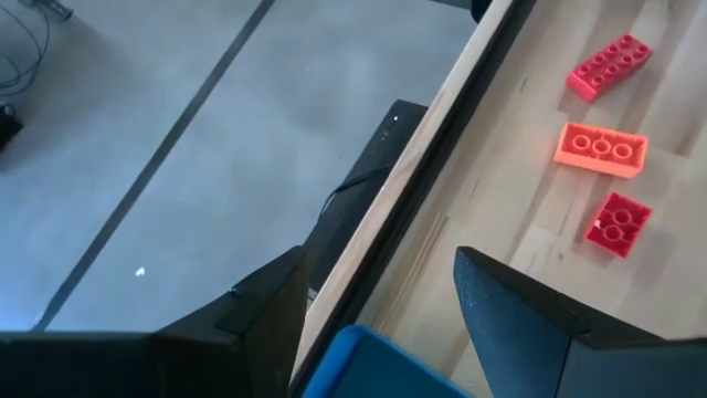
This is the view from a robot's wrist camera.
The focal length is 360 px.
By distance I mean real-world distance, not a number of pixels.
Distance (pixel (245, 205), pixel (61, 230)) - 1.0 m
pixel (61, 230) range from camera - 1.7 m
closer: pixel (339, 65) or pixel (82, 42) - Pixel (339, 65)
proximity winner pixel (582, 60) vs pixel (245, 205) - Pixel (582, 60)
estimated depth of pixel (230, 206) - 1.5 m
